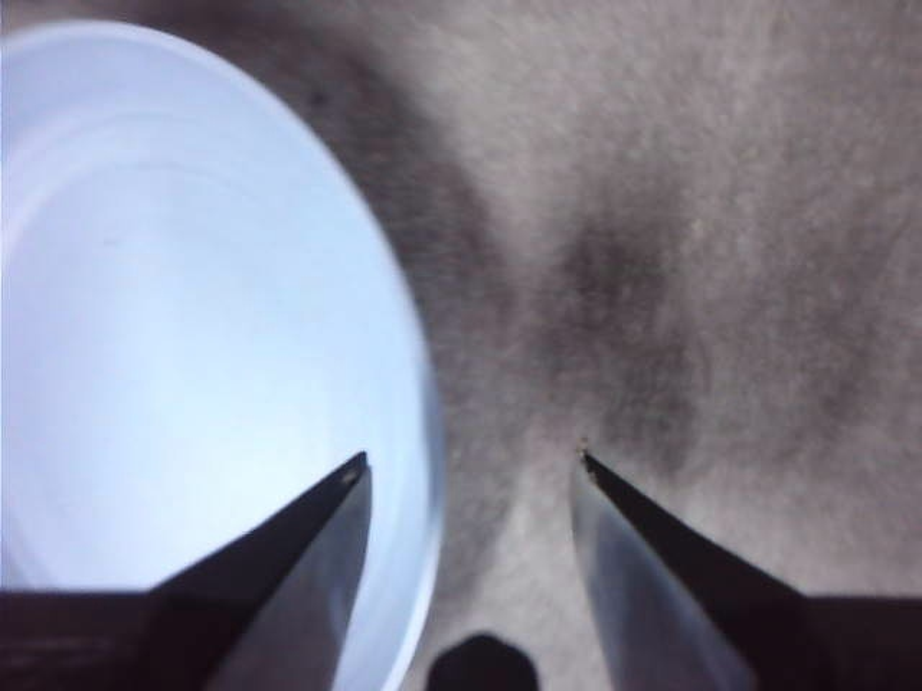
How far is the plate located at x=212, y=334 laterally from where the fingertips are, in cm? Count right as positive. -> -6.9
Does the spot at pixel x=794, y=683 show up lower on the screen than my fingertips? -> yes
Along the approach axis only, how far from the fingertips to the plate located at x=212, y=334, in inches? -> 1.8
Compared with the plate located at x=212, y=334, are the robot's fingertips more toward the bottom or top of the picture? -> bottom
